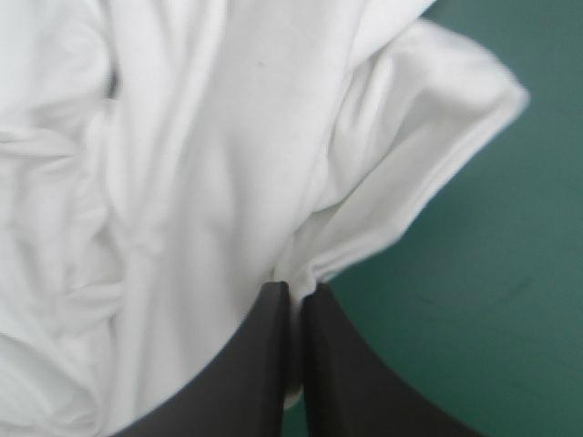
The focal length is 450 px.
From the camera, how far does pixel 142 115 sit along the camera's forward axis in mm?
177

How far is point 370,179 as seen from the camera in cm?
16.0

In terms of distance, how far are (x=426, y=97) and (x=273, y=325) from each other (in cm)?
9.9

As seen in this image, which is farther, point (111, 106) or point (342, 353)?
point (111, 106)

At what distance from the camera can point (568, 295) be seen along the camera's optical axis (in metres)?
0.180

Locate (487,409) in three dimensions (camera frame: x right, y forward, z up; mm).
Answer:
(86, 199, -93)

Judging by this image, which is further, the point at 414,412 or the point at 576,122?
the point at 576,122

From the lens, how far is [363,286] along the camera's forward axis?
193 millimetres

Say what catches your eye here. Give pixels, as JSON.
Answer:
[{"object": "T-shirt", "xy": [183, 182]}]

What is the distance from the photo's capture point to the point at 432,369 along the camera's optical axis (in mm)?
198

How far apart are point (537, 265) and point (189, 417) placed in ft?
0.526

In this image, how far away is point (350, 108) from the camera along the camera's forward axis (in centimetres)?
16.0

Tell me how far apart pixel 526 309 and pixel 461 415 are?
0.058 m

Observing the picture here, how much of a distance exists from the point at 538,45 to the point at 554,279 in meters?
0.089

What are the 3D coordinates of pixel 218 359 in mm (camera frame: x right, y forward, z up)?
(-13, 82, -29)

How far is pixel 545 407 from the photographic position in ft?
0.639

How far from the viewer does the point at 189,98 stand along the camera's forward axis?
17.0cm

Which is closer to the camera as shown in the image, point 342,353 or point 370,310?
point 342,353
